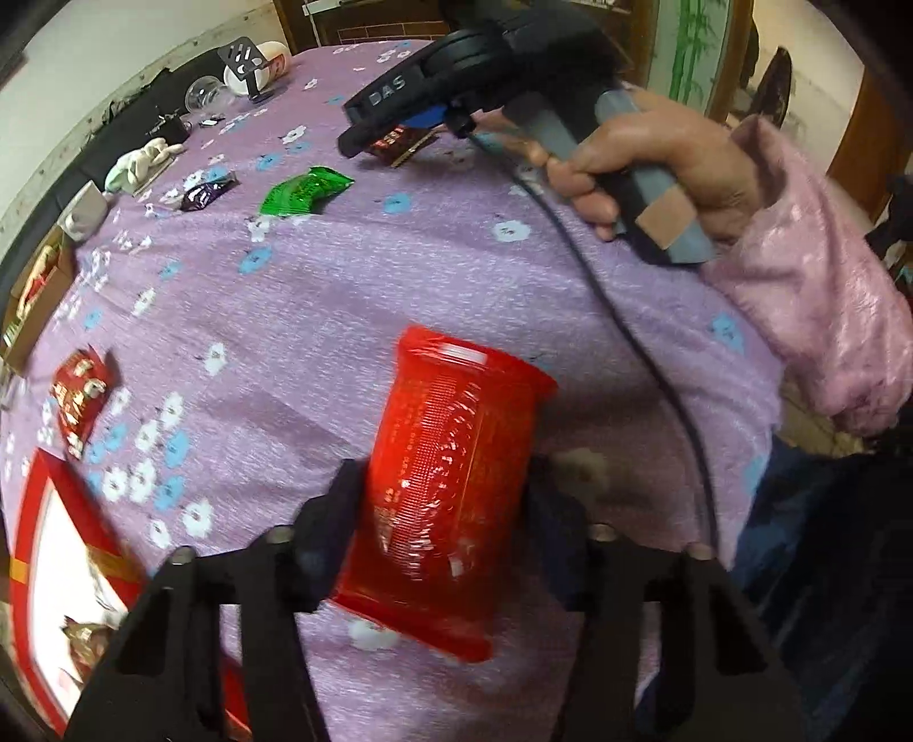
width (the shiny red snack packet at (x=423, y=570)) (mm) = 46
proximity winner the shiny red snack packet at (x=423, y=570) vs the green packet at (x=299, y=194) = shiny red snack packet
